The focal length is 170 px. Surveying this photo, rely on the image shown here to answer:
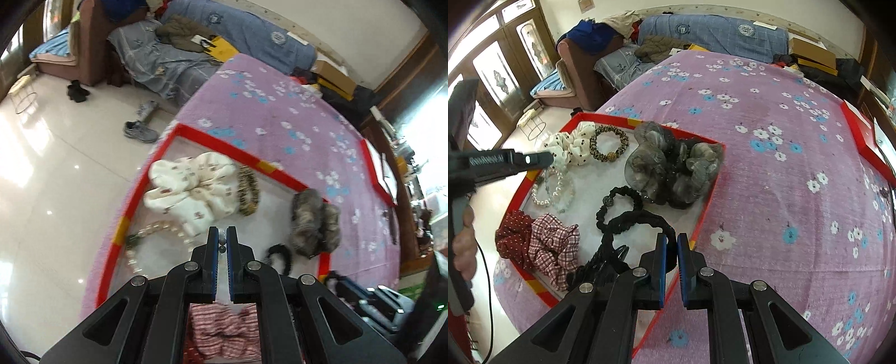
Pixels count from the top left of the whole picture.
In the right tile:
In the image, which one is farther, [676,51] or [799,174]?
[676,51]

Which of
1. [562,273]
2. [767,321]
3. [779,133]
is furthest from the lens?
[779,133]

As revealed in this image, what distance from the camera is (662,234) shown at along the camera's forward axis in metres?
0.118

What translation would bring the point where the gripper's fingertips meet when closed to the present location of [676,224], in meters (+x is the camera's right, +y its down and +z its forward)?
(0.007, -0.002, 0.057)

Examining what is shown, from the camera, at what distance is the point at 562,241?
0.153 metres

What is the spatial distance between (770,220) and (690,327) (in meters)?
0.152

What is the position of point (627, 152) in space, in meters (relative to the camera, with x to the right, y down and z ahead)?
(-0.059, -0.058, 0.236)

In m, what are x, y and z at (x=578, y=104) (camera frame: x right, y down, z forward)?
(-1.045, -1.028, 1.590)

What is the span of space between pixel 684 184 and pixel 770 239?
12.2cm

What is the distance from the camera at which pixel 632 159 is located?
17.5cm

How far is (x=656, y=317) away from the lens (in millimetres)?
128

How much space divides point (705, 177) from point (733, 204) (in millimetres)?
66

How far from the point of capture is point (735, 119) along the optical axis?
265 mm

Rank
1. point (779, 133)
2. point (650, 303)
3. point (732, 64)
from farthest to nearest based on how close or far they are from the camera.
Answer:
point (732, 64) → point (779, 133) → point (650, 303)

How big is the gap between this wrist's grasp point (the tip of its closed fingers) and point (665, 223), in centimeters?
1.4

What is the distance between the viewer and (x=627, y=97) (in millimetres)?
320

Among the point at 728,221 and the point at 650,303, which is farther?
the point at 728,221

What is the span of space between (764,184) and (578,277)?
24.2cm

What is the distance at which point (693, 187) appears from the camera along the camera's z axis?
15.4 centimetres

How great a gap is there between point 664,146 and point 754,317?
166mm

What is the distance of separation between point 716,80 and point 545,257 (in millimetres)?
465

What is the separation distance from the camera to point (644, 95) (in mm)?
320

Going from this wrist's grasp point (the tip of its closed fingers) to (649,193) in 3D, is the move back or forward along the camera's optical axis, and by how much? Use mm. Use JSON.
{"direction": "forward", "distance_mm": 43}

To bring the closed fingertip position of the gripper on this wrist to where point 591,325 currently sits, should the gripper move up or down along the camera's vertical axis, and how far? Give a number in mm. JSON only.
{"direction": "down", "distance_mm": 18}

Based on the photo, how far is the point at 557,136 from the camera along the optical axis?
0.210m

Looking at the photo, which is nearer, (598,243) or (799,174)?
(598,243)

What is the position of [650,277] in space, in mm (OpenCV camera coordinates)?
(-9, 41, 77)
